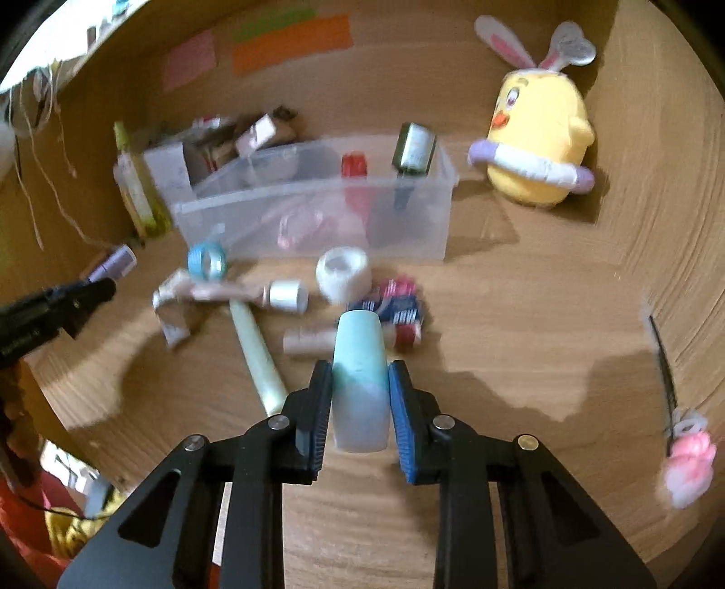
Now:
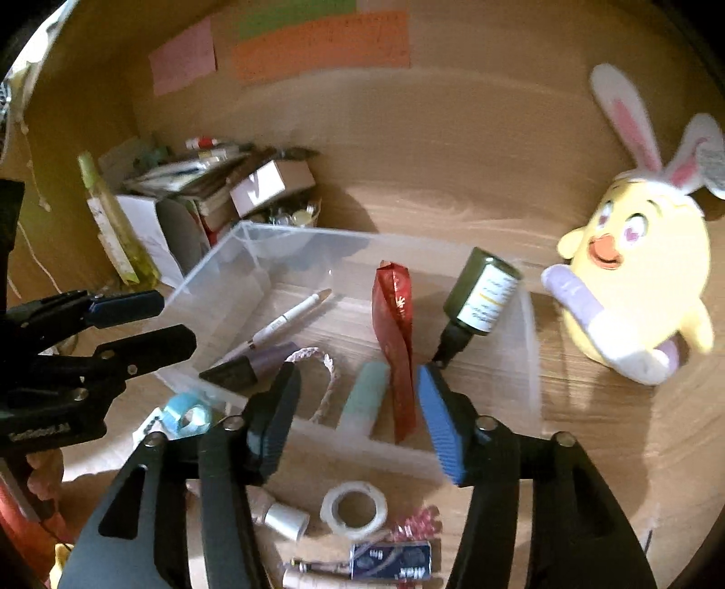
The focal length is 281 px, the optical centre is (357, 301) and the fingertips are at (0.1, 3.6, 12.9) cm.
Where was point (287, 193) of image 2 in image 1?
[277, 139]
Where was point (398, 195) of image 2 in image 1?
[357, 133]
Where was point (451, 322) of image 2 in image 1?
[398, 174]
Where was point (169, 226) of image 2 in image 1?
[190, 164]
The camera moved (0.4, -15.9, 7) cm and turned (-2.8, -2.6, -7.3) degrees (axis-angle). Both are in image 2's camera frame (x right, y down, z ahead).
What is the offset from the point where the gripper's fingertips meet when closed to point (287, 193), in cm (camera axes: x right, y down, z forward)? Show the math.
In image 1: (277, 139)
Lens distortion: too large to triangulate
Depth by eye: about 28.0 cm
Right of the camera: about -7.6 cm
Down from the camera: about -11.5 cm
From the fingertips = (right, down, depth) - fingertips = (-7.6, -11.5, 28.0) - (0.1, 3.6, 12.9) = (-7.7, -15.1, 15.1) cm
Between the fingers? no
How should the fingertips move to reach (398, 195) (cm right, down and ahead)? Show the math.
In image 1: (357, 133)
Lens distortion: too large to triangulate
Depth by eye: about 30.3 cm
Right of the camera: about 4.7 cm
Down from the camera: about -12.0 cm
From the fingertips = (right, down, depth) - fingertips = (4.7, -12.0, 30.3) - (0.1, 3.6, 12.9) = (4.6, -15.6, 17.4) cm
Between the fingers? no
